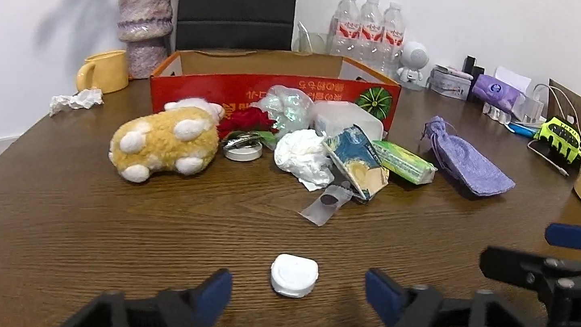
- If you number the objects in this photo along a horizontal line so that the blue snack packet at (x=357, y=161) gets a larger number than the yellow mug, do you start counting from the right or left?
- left
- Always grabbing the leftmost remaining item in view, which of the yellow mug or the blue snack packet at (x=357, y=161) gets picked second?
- the blue snack packet
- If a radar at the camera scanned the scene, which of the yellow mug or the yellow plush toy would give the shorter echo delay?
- the yellow plush toy
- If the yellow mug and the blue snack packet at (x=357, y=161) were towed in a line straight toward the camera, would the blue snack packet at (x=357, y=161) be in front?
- yes
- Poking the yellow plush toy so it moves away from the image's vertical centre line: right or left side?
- right
